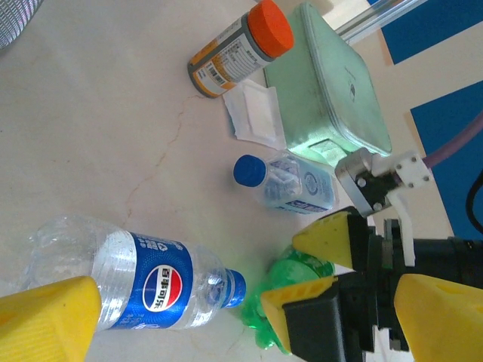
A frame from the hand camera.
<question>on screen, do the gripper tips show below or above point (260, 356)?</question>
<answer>In the photo, the gripper tips are above point (260, 356).</answer>
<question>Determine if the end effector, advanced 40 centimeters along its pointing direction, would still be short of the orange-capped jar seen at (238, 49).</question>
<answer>No.</answer>
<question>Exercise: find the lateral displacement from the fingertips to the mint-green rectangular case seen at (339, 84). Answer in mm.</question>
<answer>Right by 143 millimeters.</answer>
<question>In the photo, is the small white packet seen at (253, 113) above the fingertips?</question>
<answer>Yes.</answer>
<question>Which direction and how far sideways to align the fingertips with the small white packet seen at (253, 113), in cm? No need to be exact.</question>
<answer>Right by 1 centimeter.</answer>
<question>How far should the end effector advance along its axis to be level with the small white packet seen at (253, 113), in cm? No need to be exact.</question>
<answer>Around 33 centimeters.</answer>
